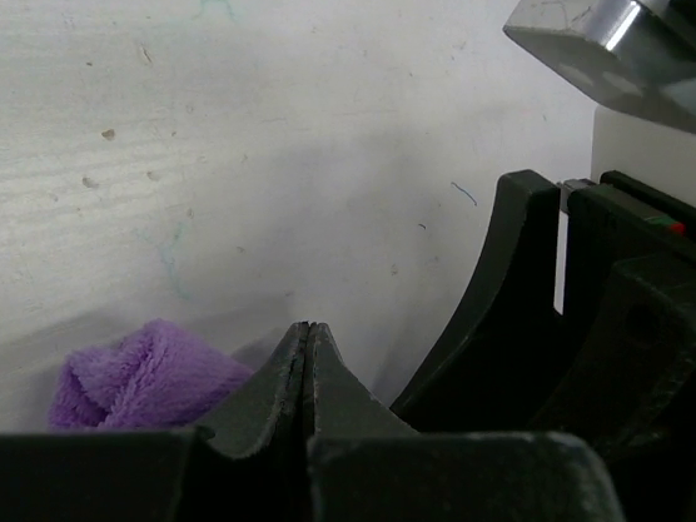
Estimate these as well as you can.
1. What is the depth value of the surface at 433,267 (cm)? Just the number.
23.1
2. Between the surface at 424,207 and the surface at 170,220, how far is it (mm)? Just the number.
127
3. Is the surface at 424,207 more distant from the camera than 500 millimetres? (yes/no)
No
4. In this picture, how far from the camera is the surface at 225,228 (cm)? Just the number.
15.6
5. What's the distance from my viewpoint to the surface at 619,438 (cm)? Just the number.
9.9
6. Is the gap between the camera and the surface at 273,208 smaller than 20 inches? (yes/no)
Yes
